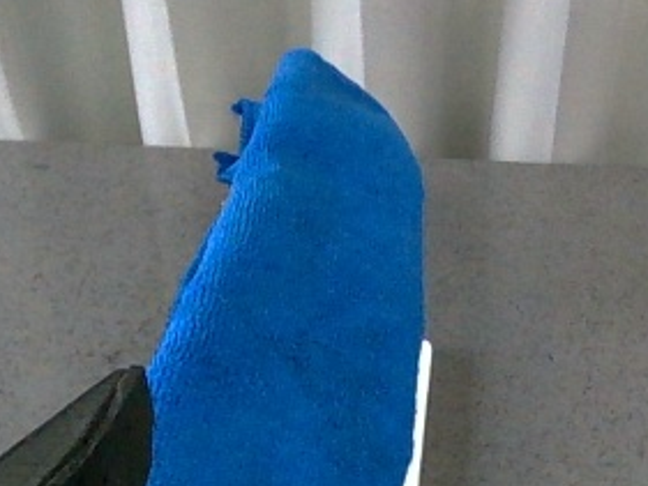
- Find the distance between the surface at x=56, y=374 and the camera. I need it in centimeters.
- 52.9 cm
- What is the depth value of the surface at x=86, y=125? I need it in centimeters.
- 77.9 cm
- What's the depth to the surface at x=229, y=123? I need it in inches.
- 29.2 in
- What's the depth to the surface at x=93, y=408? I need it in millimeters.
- 93 mm
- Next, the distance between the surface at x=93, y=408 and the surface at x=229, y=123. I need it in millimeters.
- 661 mm
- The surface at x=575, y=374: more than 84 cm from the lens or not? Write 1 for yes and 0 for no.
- 0
